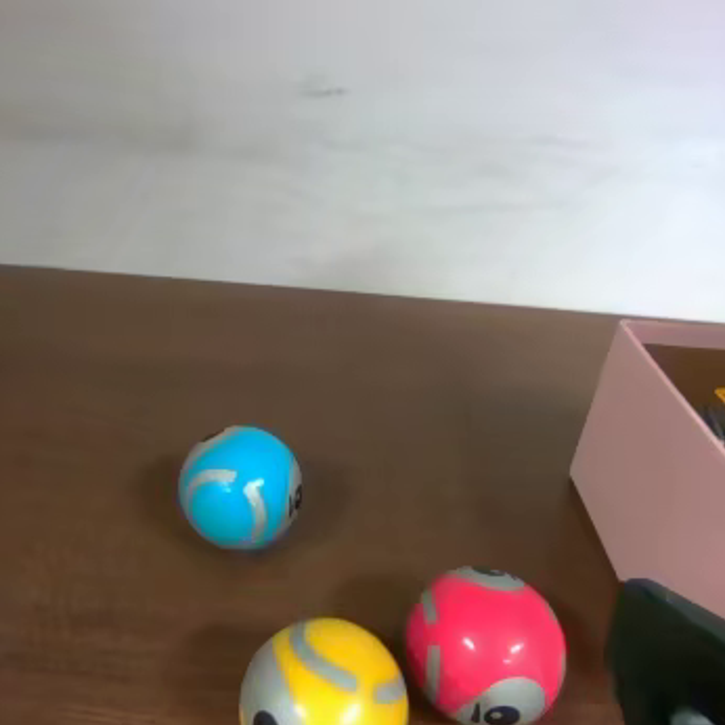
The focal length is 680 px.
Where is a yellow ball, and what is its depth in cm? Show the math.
Position in the image: (323, 705)
Endpoints: (244, 686), (403, 686)
Size in the image = 403 − 244 = 159 px
True size ≈ 5.5 cm
Distance = focal length × true size ÷ size in the image = 680 × 5.5 ÷ 159 = 23.5 cm
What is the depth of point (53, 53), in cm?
56.5
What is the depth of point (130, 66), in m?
0.564
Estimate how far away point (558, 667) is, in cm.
25.2
